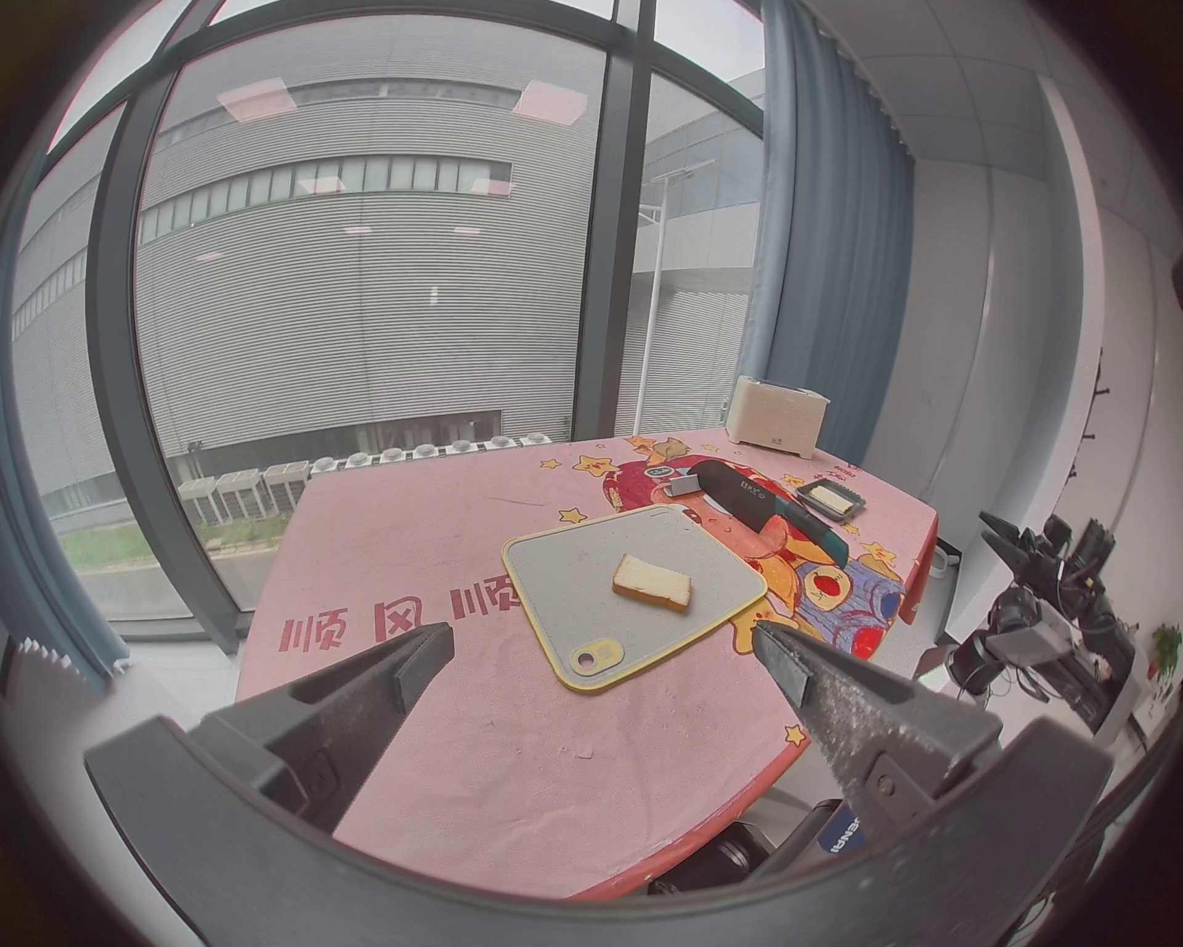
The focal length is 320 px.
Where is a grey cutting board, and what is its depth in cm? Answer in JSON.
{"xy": [561, 570], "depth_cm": 33.1}
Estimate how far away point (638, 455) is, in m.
0.641
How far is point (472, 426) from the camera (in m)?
0.981
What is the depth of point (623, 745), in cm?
18.2
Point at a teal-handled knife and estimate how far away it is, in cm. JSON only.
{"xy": [753, 504], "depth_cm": 43.1}
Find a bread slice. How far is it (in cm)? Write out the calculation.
Pixel: (638, 580)
Edge pixels: (615, 571), (690, 596)
Apparent span = √((690 − 615)² + (596 − 571)²) = 79 px
True span ≈ 7.9 cm
Distance from the camera = focal length × true span ÷ apparent span = 320 × 7.9 ÷ 79 = 32.0 cm
